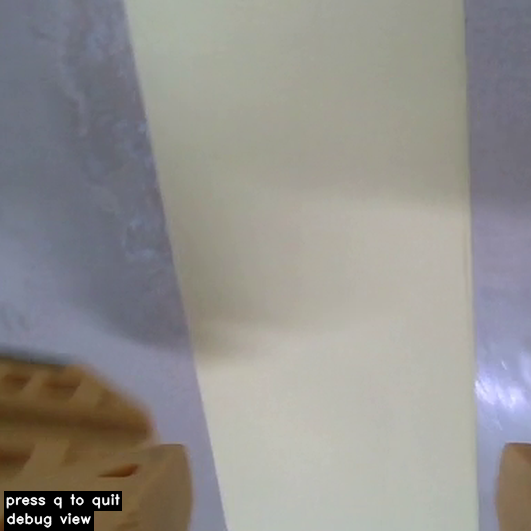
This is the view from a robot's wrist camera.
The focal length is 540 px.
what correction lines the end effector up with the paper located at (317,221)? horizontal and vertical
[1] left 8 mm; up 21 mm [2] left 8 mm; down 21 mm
1
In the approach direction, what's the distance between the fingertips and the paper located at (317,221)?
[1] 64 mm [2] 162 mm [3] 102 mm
1
